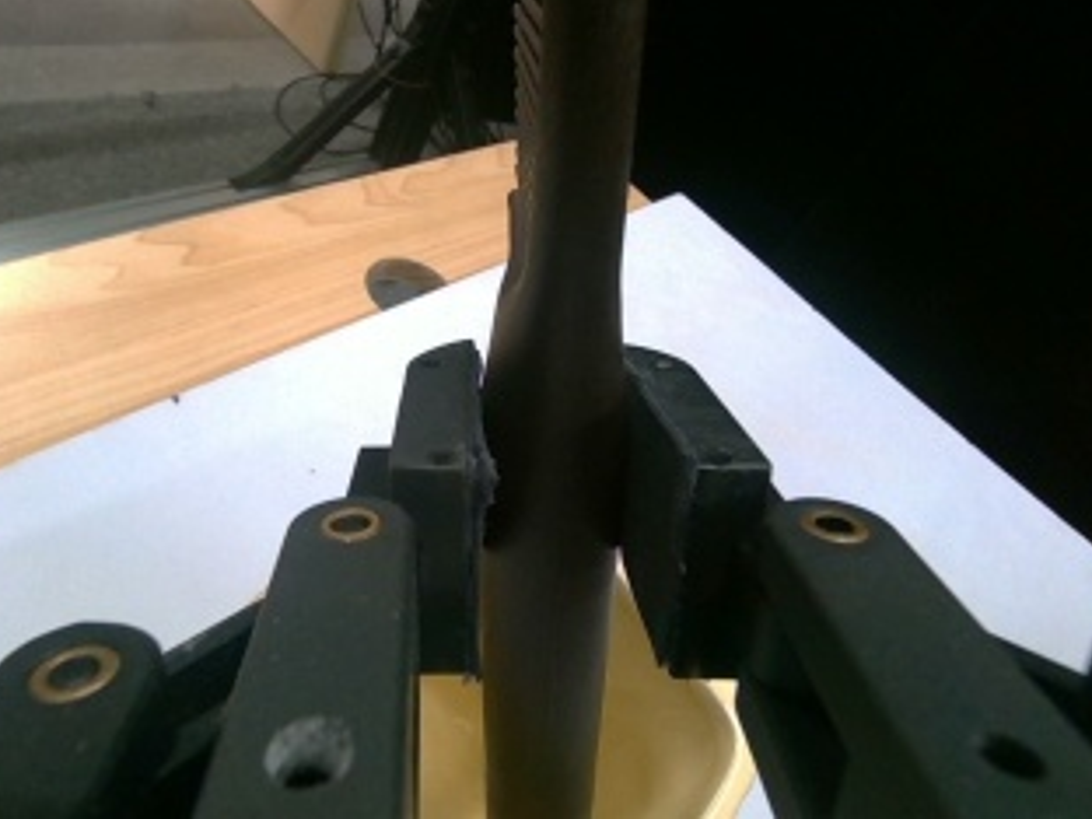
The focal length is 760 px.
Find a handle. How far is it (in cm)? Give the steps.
Position in the image: (565, 330)
Edges: (483, 394), (620, 401)
Span in the image = sqrt((620 - 483)^2 + (401 - 394)^2) = 137 px
Actual span: about 1.6 cm
Depth = focal length * actual span / span in the image = 760 * 1.6 / 137 = 8.9 cm
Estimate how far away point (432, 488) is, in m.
0.078
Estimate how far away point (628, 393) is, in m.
0.093
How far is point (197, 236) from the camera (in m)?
0.362
